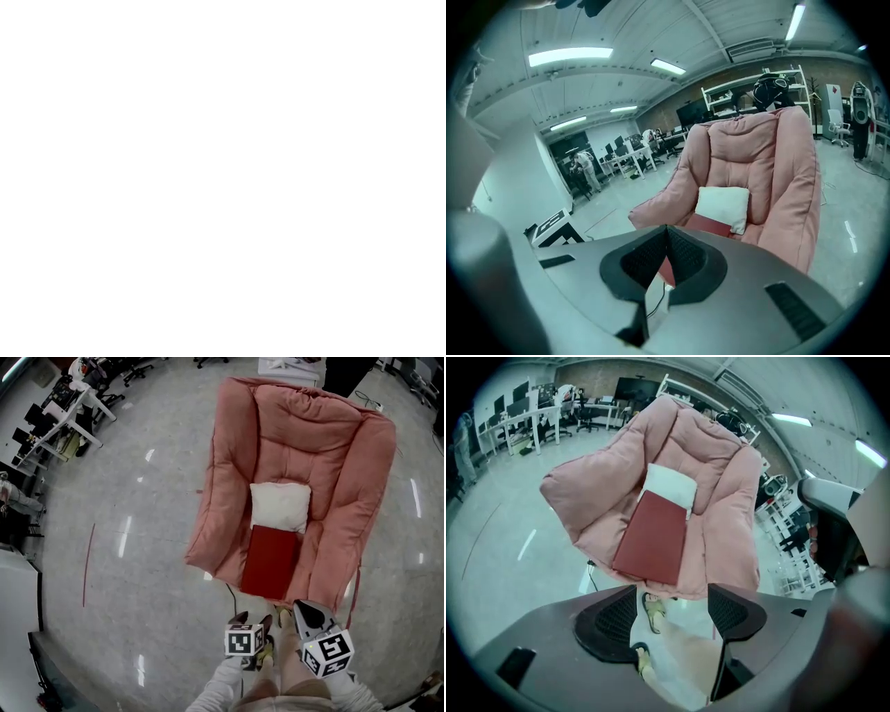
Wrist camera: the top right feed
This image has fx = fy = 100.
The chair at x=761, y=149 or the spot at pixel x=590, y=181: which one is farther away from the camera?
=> The spot at pixel x=590, y=181.
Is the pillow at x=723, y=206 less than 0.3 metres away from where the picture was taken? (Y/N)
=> N.
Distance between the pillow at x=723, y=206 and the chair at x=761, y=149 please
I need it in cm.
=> About 30.6 centimetres.
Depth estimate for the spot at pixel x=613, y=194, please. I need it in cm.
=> About 236.1 centimetres.
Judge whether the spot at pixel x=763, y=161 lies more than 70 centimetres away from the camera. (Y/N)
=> N.
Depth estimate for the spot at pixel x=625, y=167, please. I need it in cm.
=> About 323.2 centimetres.
